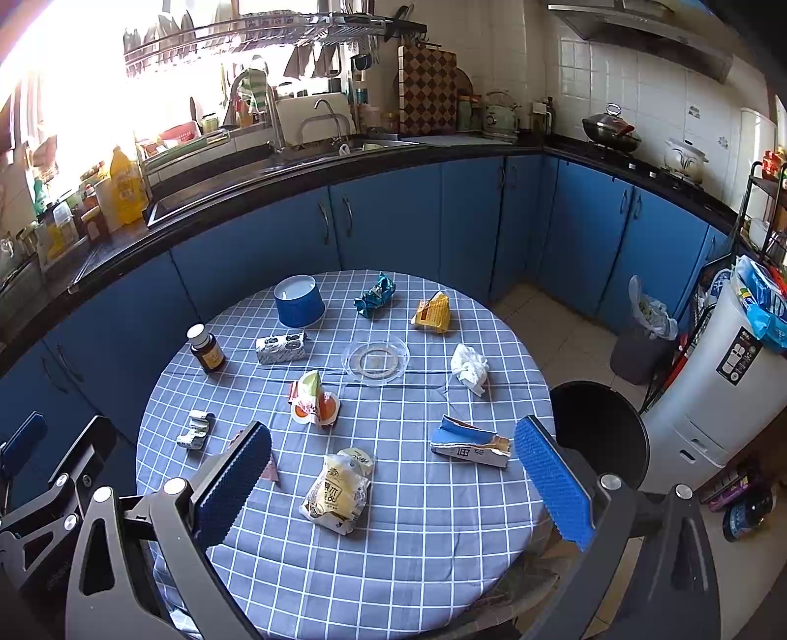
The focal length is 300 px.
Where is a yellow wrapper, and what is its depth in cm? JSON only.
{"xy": [433, 312], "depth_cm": 44.0}
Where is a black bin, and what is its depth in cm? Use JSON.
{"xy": [596, 423], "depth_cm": 45.3}
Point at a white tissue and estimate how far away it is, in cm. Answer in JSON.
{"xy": [471, 368], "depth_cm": 35.4}
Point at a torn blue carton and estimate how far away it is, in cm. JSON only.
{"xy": [455, 438], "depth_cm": 31.4}
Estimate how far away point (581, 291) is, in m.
1.30
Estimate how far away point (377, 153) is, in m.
0.68
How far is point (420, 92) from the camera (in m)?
0.98
